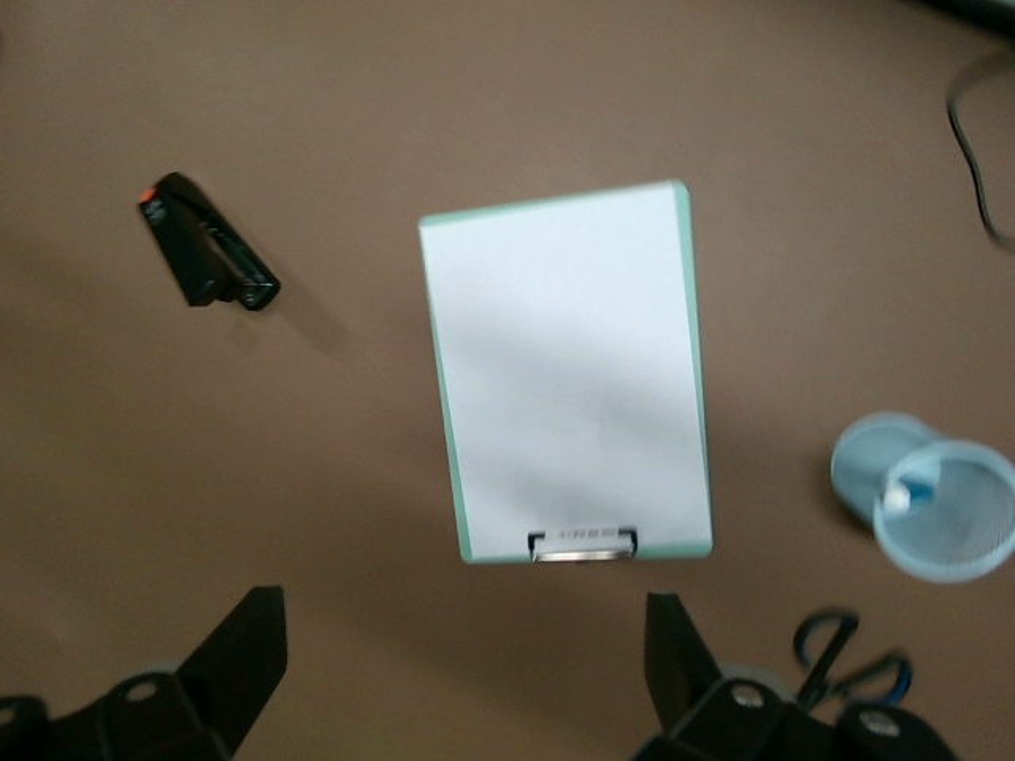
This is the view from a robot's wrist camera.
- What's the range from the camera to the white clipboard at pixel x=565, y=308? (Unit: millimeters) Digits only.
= 512
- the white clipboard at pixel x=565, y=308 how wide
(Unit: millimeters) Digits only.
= 222
